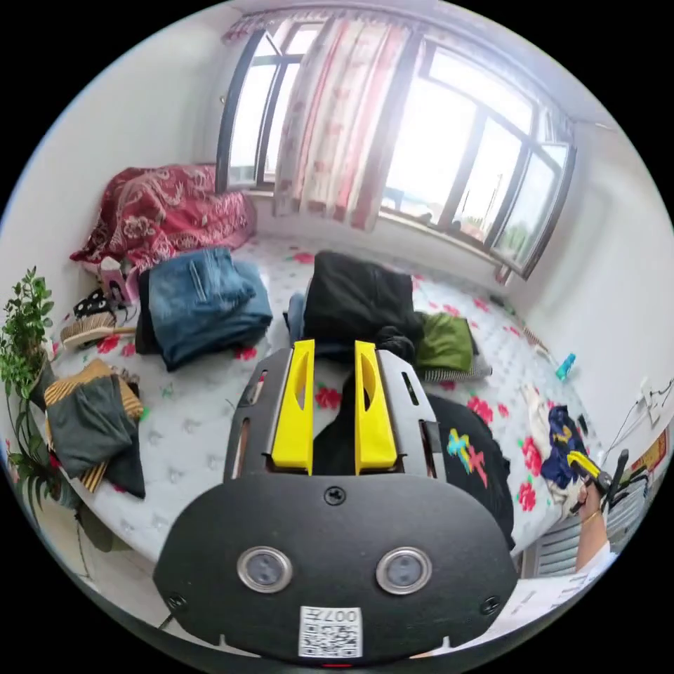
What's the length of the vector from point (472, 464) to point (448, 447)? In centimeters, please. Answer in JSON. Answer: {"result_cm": 10.9}
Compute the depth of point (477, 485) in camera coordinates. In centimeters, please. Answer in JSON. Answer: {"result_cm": 41.6}
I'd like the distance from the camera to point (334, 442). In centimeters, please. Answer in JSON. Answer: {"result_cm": 48.4}
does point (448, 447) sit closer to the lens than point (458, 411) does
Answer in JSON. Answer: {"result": true}
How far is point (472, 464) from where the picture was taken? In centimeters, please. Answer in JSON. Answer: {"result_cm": 46.6}
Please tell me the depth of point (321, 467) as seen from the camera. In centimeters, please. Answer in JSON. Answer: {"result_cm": 43.0}
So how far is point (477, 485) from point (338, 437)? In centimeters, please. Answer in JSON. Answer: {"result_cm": 46.9}
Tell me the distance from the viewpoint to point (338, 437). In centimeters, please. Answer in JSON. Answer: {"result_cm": 49.5}
